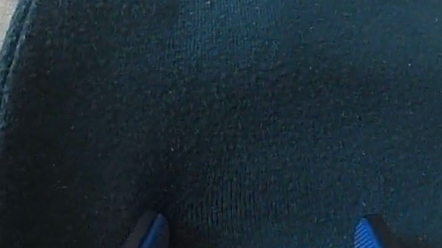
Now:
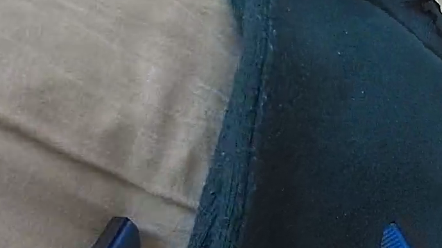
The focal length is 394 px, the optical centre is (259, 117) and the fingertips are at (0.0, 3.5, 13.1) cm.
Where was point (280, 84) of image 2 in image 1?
[49, 24]
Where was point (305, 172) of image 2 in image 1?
[98, 106]
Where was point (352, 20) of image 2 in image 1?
out of view
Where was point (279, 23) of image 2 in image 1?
out of view
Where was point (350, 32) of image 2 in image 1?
out of view
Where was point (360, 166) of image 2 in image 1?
[193, 84]
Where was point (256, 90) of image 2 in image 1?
[15, 36]
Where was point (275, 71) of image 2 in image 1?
[41, 13]
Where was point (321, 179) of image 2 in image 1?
[127, 110]
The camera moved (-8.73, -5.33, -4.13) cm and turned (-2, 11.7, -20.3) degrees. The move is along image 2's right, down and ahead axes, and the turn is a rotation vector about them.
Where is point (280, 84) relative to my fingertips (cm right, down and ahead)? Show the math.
Match in image 1: (49, 24)
Lens distortion: large, but it has little effect on this depth
With the camera's turn undone = (49, 24) rotated by (2, -11.7, 20.3) degrees = (-12, -97)
Disparity in x = -12 − 280 = -292 px
Pixels from centre = -12 − 259 = -271 px
Depth = (focal length × move right − pixels from centre × move ahead) ÷ disparity = (394 × (-8.73) − (-271) × (-4.13)) ÷ (-292) = (-3439.62 − 1119.23) ÷ (-292) = -4558.85 ÷ (-292) = 15.6 cm
Right of the camera = (x − centre x) × depth ÷ focal length = (280 − 259) × 15.6 ÷ 394 = 0.8 cm
Down from the camera = (y − centre y) × depth ÷ focal length = (84 − 117) × 15.6 ÷ 394 = -1.3 cm
From the fingertips = (right, down, depth) − fingertips = (0.8, -1.3, 15.6) − (0.0, 3.5, 13.1) = (0.8, -4.8, 2.5) cm
Between the fingers? no
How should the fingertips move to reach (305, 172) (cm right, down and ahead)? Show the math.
Match in image 1: (98, 106)
Lens distortion: large, but it has little effect on this depth
With the camera's turn undone = (98, 106) rotated by (2, -11.7, 20.3) degrees = (14, 14)
Disparity in x = 14 − 305 = -291 px
Pixels from centre = 14 − 259 = -245 px
Depth = (focal length × move right − pixels from centre × move ahead) ÷ disparity = (394 × (-8.73) − (-245) × (-4.13)) ÷ (-291) = (-3439.62 − 1011.85) ÷ (-291) = -4451.47 ÷ (-291) = 15.3 cm
Right of the camera = (x − centre x) × depth ÷ focal length = (305 − 259) × 15.3 ÷ 394 = 1.8 cm
Down from the camera = (y − centre y) × depth ÷ focal length = (172 − 117) × 15.3 ÷ 394 = 2.1 cm
From the fingertips = (right, down, depth) − fingertips = (1.8, 2.1, 15.3) − (0.0, 3.5, 13.1) = (1.8, -1.4, 2.2) cm
Between the fingers? no
